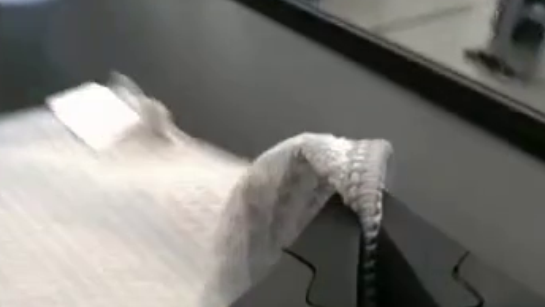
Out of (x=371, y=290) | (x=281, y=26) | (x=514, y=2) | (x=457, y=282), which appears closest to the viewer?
(x=457, y=282)

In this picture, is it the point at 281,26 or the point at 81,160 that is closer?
the point at 81,160

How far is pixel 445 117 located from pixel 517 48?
2826 millimetres

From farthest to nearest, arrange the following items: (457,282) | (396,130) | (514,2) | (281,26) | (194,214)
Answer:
1. (514,2)
2. (281,26)
3. (396,130)
4. (194,214)
5. (457,282)

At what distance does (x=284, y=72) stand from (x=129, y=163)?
0.17 meters

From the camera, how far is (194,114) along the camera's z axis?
1.190 ft

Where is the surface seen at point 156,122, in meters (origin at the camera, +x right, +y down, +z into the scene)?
(-0.075, -0.020, 0.341)

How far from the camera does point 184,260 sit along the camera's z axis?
0.834 ft

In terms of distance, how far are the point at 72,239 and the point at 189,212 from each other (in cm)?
5.8

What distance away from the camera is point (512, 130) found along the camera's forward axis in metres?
0.37

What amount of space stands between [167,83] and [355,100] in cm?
14.5

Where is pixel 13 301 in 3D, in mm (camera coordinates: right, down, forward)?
(-109, 62, 228)

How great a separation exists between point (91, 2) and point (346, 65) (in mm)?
263

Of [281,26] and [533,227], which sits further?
[281,26]

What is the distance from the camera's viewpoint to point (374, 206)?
9.3 centimetres

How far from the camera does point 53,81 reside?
38.2cm

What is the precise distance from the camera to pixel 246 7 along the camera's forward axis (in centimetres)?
54.7

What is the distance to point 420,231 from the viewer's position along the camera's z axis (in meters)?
0.08

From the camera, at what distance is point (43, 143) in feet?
1.05

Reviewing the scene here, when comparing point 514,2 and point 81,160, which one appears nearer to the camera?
point 81,160

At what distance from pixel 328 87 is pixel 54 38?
0.764 ft

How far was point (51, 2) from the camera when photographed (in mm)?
504

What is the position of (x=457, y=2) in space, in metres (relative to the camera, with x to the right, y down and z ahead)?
(1.271, -1.040, 3.409)
